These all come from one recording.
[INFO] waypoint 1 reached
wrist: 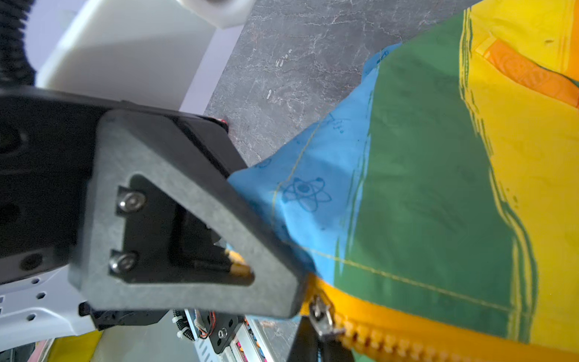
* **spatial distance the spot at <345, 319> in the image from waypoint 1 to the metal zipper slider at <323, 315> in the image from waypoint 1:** 0.7 centimeters
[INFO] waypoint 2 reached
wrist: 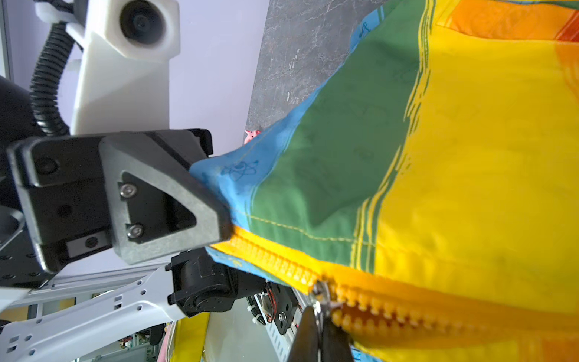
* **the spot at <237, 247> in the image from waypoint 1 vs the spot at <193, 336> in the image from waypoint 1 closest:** The spot at <237, 247> in the image from waypoint 1
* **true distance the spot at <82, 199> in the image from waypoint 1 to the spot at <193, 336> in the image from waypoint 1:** 39.9 centimeters
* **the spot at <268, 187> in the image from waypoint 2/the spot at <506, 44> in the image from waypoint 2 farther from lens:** The spot at <506, 44> in the image from waypoint 2
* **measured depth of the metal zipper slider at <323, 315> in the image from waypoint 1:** 7.7 centimeters
